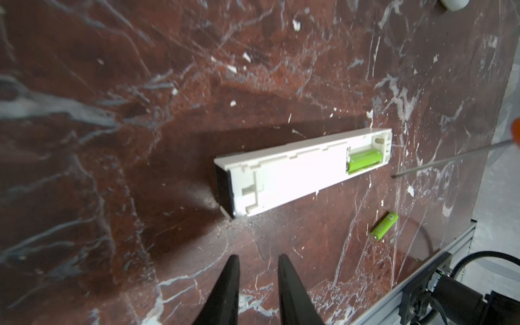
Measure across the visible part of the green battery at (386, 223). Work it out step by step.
Physical span ≈ 4.4 cm
Opposite edges: (372, 239), (396, 213)
Span in pixels = √((396 − 372)² + (239 − 213)²) = 35 px
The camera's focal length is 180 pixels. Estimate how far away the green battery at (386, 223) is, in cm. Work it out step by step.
Distance from the camera = focal length × physical span / span in pixels = 180 × 4.4 / 35 = 22.6 cm
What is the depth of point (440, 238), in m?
0.365
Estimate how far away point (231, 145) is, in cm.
11.0
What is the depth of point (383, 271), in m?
0.253
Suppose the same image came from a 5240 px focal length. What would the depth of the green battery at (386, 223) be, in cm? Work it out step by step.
Distance from the camera = focal length × physical span / span in pixels = 5240 × 4.4 / 35 = 658.7 cm
